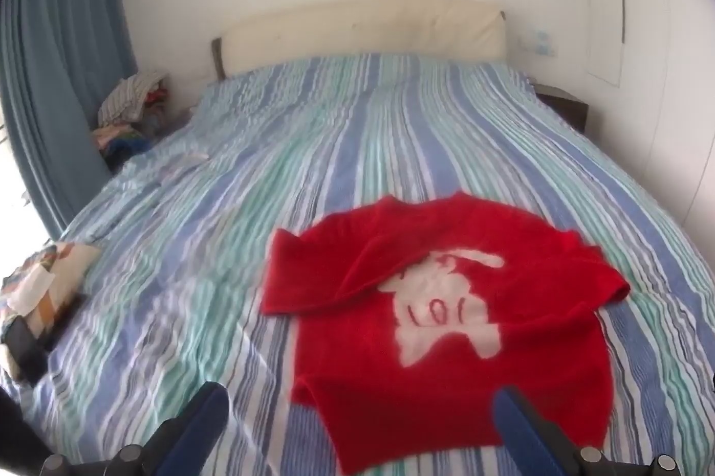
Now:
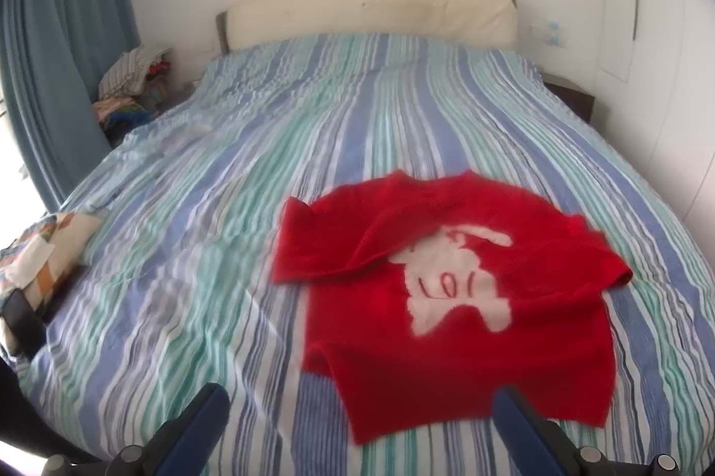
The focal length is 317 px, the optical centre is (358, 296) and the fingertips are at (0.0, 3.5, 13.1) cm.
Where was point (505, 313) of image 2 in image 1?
[496, 339]
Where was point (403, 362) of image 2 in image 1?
[391, 394]
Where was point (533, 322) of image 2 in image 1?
[525, 346]
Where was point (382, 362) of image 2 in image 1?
[368, 395]
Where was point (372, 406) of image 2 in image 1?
[360, 439]
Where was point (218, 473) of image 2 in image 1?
out of view
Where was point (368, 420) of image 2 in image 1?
[356, 453]
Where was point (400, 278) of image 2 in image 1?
[389, 307]
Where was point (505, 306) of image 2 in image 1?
[496, 331]
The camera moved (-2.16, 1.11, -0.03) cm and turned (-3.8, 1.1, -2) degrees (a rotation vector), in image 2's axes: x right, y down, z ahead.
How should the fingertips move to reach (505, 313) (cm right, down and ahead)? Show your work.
In image 1: (496, 339)
Lens distortion: too large to triangulate
Depth ≈ 31.8 cm
Right of the camera ≈ 16.0 cm
Down from the camera ≈ 1.9 cm
From the fingertips = (right, down, depth) − fingertips = (16.0, 1.9, 31.8) − (0.0, 3.5, 13.1) = (16.0, -1.6, 18.7) cm
Between the fingers? no
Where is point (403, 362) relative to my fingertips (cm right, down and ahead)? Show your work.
In image 1: (391, 394)
Lens distortion: small
Corrected for the turn = (391, 394) rotated by (3.8, -1.1, 2) degrees = (381, 372)
Parallax in x = 381 − 403 = -22 px
Pixels from centre = 381 − 358 = 23 px
Depth = (focal length × move right − pixels from centre × move ahead) / parallax = (317 × (-2.16) − 23 × (-0.03)) / (-22) = (-684.72 − (-0.69)) / (-22) = -684.03 / (-22) = 31.1 cm
Right of the camera ≈ 4.5 cm
Down from the camera ≈ 6.7 cm
From the fingertips = (right, down, depth) − fingertips = (4.5, 6.7, 31.1) − (0.0, 3.5, 13.1) = (4.5, 3.2, 18.0) cm
Between the fingers? no
